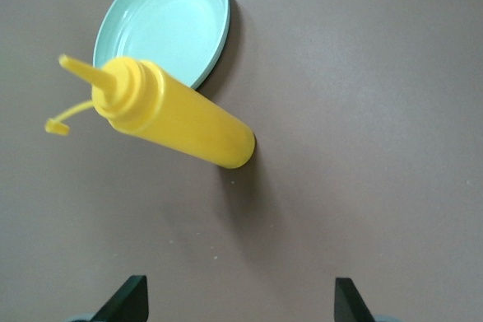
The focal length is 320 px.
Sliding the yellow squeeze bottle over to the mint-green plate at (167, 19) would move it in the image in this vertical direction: up.
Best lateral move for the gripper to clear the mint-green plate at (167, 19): right.
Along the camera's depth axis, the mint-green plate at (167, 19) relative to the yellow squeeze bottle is farther.
